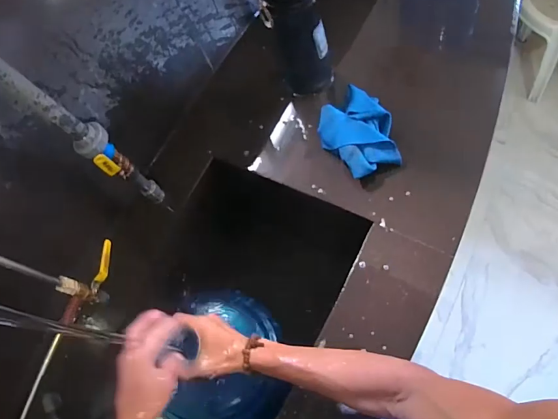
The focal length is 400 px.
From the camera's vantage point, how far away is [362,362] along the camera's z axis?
435mm

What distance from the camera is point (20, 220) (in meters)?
0.542

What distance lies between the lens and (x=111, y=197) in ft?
2.346

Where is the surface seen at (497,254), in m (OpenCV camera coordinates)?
(0.841, 0.158, 1.370)

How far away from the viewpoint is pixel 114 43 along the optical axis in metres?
0.572

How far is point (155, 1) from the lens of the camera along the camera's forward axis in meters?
0.611

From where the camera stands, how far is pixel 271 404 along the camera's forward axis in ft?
1.890

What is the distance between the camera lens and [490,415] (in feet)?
0.818

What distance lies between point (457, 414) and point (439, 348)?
1159 millimetres

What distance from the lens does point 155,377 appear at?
429 mm

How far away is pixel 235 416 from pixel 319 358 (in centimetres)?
24.4

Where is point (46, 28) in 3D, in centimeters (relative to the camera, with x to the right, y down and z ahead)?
(-31.6, -25.9, 44.7)

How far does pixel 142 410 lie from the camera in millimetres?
407

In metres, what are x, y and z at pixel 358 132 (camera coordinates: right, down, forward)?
(0.131, -0.128, 0.652)
